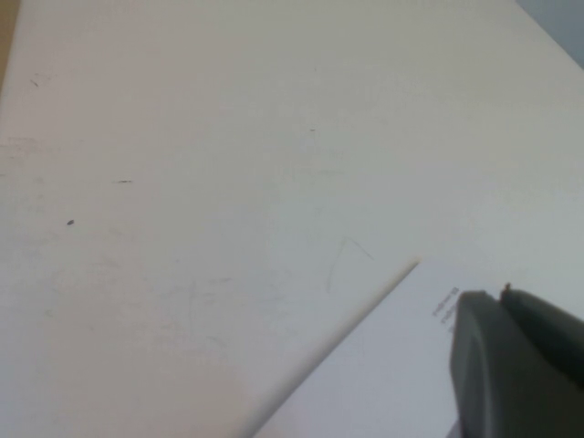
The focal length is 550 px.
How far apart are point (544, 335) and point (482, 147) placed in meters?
0.34

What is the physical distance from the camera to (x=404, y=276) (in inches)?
11.99

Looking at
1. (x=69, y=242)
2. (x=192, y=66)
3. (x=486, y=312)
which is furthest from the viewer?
(x=192, y=66)

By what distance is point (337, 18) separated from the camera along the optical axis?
1.912ft

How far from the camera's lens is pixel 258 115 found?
42.7 centimetres

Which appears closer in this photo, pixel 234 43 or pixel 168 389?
pixel 168 389

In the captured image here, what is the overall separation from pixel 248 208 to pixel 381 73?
8.81 inches

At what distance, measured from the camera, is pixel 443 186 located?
369 millimetres

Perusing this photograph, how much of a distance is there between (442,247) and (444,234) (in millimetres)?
13

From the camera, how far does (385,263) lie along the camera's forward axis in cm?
31.1

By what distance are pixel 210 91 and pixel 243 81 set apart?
3.2cm

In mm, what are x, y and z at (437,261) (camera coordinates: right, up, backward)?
(87, -21, -315)

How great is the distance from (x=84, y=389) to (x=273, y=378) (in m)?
0.08

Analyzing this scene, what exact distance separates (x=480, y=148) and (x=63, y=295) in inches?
11.77

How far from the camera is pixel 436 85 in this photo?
47.9 cm

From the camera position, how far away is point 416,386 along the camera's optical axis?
25.2 centimetres

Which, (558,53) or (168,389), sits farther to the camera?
(558,53)

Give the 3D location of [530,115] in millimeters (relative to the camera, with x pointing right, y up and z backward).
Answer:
(198, 88, -447)

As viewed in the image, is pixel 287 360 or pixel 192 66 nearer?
pixel 287 360

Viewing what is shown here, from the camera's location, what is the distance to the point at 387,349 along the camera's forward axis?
0.27 m

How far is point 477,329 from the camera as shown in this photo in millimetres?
101

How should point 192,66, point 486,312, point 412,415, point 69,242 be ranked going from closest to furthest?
point 486,312, point 412,415, point 69,242, point 192,66

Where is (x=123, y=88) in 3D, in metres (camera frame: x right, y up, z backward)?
(-0.130, 0.111, -0.449)
